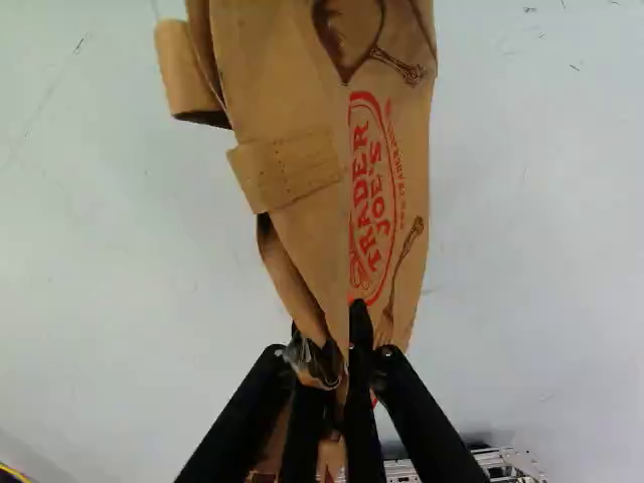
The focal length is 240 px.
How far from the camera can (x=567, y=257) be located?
387mm

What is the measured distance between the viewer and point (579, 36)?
0.287 metres

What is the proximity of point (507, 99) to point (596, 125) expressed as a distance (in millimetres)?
137

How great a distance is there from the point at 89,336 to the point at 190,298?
27.5 cm

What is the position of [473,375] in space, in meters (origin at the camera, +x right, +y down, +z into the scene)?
(0.285, 0.249, 0.477)

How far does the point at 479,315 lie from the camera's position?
0.433m

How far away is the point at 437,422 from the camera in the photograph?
0.301ft

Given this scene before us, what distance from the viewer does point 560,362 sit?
0.456 m

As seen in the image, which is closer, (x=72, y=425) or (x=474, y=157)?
(x=474, y=157)

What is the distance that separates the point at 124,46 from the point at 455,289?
62.5cm

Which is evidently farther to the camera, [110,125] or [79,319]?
[79,319]

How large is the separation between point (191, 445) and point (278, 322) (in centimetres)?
46.6

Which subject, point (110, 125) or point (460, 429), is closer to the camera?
point (110, 125)

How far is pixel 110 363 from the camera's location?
525 mm

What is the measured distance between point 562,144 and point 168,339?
2.505 feet

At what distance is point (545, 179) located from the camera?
0.349m

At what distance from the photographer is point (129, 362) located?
1.707 feet

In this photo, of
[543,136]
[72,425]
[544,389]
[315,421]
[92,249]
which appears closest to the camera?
[315,421]

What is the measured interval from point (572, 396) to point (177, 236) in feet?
2.761

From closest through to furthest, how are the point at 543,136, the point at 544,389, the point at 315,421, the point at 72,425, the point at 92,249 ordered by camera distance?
the point at 315,421 → the point at 543,136 → the point at 92,249 → the point at 544,389 → the point at 72,425

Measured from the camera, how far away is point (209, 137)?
0.354 metres

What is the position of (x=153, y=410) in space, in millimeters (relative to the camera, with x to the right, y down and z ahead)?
(-430, 382, 568)

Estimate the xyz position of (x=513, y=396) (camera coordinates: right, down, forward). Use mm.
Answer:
(380, 302, 490)
